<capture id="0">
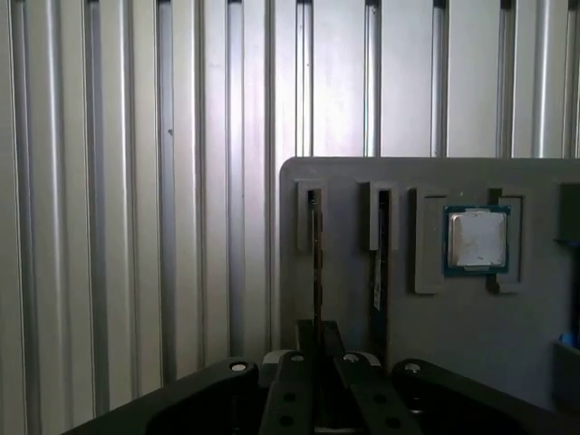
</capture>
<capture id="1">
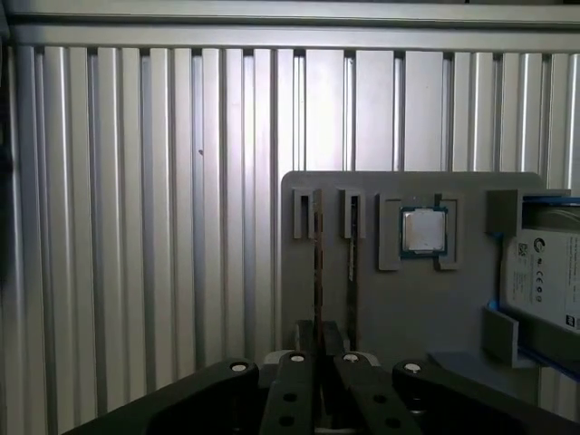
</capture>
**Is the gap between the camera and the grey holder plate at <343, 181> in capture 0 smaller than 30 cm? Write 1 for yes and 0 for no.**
1

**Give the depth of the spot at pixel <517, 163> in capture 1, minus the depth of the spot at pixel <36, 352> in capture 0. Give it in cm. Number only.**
7.7

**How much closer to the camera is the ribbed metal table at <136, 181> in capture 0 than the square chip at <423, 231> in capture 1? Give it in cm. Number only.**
6.4

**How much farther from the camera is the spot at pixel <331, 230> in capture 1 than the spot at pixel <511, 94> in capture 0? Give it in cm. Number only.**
7.0

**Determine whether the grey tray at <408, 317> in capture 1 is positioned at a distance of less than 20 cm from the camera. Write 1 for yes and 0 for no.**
0

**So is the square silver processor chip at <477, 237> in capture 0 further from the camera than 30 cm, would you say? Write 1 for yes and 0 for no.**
0

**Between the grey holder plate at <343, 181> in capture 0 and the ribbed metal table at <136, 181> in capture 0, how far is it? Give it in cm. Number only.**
11.9

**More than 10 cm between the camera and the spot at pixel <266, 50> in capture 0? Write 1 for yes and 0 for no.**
1

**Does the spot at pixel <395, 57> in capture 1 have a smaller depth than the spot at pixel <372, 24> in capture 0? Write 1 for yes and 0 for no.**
0

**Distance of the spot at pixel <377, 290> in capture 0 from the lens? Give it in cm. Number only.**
19.7

